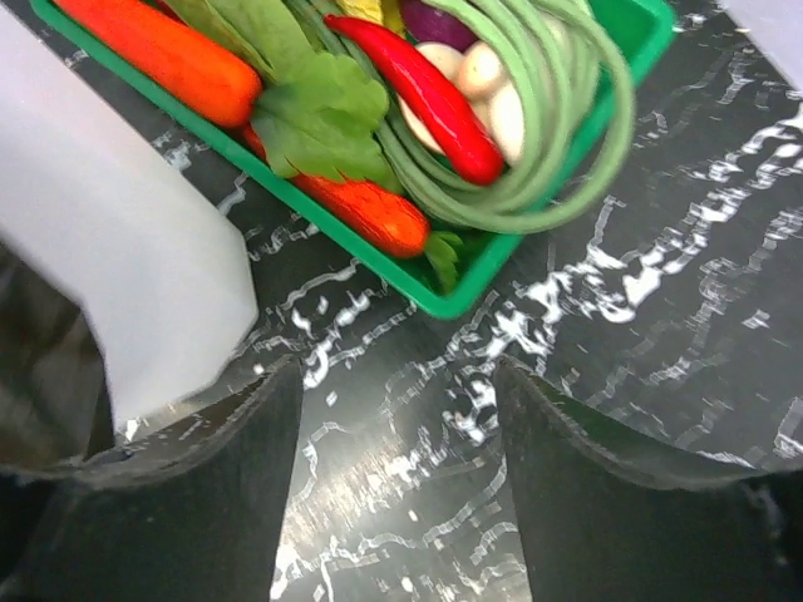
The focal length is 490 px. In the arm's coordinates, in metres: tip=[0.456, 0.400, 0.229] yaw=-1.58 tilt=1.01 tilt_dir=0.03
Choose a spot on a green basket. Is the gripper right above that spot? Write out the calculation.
Green basket: pixel (636, 24)
Spot straight below the gripper: (422, 372)
Error right in the image ≈ 0.145 m
Error up in the image ≈ 0.222 m
Image right, in the arm's axes = (cos(yaw), sin(yaw)) = (cos(-1.58), sin(-1.58)) = (-0.009, -1.000)
Image up, in the arm's axes = (-sin(yaw), cos(yaw)) = (1.000, -0.009)
Move = error right * image right + error up * image up = 0.145 * (-0.009, -1.000) + 0.222 * (1.000, -0.009) = (0.221, -0.147) m
New position = tip + move = (0.456, 0.400) + (0.221, -0.147) = (0.677, 0.253) m
Distance to move = sqrt(0.221^2 + (-0.147)^2) = 0.265 m
Lined up (within 0.02 m)? 0.265 >= 0.02, so no
